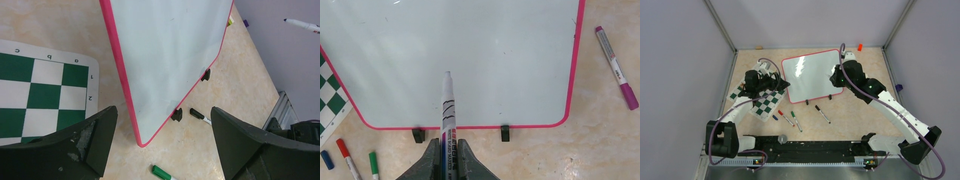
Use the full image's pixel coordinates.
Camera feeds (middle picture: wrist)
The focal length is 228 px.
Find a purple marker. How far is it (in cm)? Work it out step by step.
Location: (617, 67)
Endpoints: (597, 27), (635, 108)
Size in the image = √((635 - 597)² + (108 - 27)²) = 89 px
True size ≈ 14.1 cm
Distance from the camera = focal length × true size / size in the image = 228 × 14.1 / 89 = 36.1 cm
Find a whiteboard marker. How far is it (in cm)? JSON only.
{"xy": [448, 116], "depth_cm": 15.2}
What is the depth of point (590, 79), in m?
0.365
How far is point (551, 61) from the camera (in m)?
0.281
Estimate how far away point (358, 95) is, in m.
0.379
